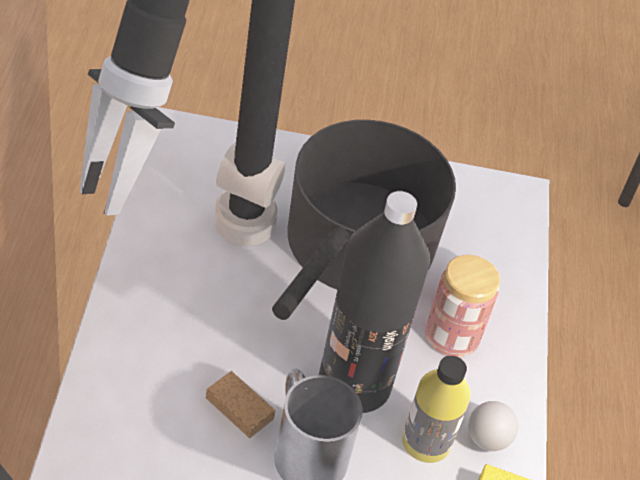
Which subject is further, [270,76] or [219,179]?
[219,179]

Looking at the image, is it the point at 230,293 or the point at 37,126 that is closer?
the point at 230,293

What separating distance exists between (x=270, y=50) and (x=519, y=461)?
1.780ft

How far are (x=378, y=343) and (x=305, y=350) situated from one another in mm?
172

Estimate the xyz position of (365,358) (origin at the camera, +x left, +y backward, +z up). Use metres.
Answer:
(-0.050, -1.392, -0.129)

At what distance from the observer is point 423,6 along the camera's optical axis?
3.197m

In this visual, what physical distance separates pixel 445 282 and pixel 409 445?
19.1cm

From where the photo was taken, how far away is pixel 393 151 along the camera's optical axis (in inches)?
65.43

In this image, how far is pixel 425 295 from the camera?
63.09 inches

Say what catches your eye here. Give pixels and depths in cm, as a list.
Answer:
- ball [493,426]: 142.3 cm
- pot [358,193]: 169.9 cm

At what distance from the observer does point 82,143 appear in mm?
2730

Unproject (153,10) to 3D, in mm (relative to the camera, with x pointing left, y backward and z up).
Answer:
(134, -1031, 185)

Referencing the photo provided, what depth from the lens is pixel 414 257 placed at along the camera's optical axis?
1298mm

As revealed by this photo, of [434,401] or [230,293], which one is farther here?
[230,293]

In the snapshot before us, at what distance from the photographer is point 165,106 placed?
9.312 ft

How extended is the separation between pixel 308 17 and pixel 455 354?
1.726m

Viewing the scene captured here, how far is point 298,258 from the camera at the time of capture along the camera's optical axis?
1606mm

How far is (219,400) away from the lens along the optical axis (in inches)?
56.53
